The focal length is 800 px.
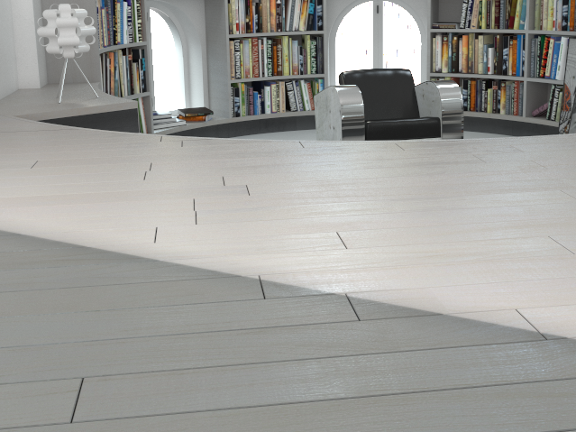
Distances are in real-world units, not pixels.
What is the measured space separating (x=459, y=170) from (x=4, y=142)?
1.81 metres

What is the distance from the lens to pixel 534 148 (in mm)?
2819

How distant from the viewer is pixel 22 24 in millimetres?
4886

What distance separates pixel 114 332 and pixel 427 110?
4.19 metres

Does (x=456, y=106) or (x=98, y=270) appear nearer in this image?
(x=98, y=270)

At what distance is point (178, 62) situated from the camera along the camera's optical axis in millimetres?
17253

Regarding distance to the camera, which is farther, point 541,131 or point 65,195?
point 541,131

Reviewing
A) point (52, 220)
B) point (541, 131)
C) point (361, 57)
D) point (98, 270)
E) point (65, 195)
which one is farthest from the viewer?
point (361, 57)

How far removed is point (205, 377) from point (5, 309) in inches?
19.3

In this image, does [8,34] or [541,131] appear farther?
[541,131]

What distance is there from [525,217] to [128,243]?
97cm

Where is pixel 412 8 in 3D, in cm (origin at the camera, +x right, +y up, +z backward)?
(118, 196, -744)

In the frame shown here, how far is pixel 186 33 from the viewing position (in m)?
7.10

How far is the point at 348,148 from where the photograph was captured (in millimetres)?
2899

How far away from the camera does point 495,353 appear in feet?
4.18

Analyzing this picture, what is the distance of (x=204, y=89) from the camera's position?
717 centimetres

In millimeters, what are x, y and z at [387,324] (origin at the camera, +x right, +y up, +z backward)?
(171, -185, -1394)

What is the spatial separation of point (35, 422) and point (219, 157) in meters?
1.75

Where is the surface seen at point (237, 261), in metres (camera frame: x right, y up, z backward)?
(-0.11, -0.10, -1.73)

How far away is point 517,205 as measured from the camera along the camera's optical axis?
6.90 feet

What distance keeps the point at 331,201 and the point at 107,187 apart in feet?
2.30

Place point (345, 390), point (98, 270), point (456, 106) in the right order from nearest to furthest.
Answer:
1. point (345, 390)
2. point (98, 270)
3. point (456, 106)

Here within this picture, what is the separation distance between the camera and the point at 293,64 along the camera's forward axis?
23.6 feet
